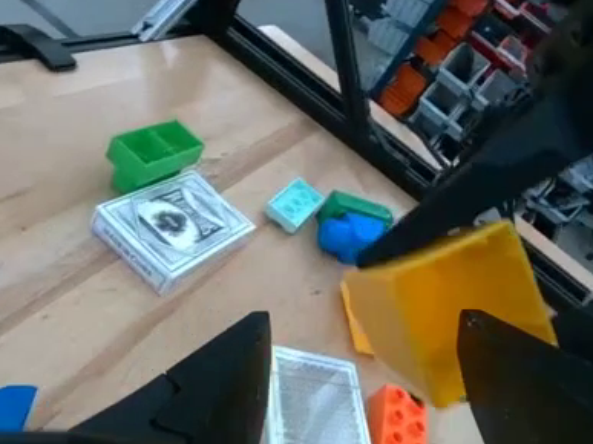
Counting pixel rows from the top of the image, which of the white card pack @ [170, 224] or the orange brick @ [396, 415] has the lower row index?
the white card pack
Sweeping your eyes right to left across the picture, which one do you see second, the green brick @ [340, 204] or the white card pack?
the white card pack
Leave the rightmost of the two items and take the other. Which one gets taken, the green brick @ [340, 204] or the white card pack?
the white card pack
